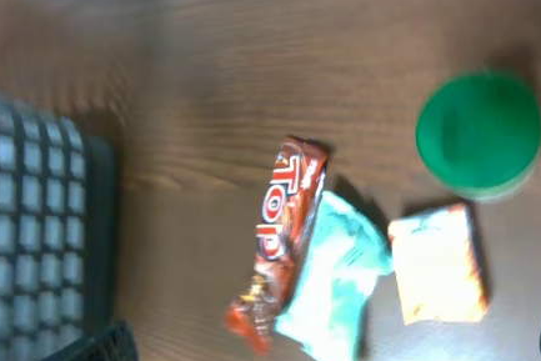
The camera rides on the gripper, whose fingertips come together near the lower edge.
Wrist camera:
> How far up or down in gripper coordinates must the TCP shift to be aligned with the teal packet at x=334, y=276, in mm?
Down 99 mm
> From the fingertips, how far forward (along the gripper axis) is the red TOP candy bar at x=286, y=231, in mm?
227 mm
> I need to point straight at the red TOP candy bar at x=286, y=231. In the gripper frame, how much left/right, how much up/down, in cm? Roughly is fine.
Left 4 cm / down 9 cm
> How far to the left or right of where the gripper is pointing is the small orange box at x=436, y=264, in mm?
Right 71 mm
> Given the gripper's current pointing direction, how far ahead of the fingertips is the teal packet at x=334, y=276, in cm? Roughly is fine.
17 cm
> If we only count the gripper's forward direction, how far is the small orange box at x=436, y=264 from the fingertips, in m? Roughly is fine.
0.16 m
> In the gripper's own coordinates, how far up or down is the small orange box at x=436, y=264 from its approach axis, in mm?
Down 83 mm
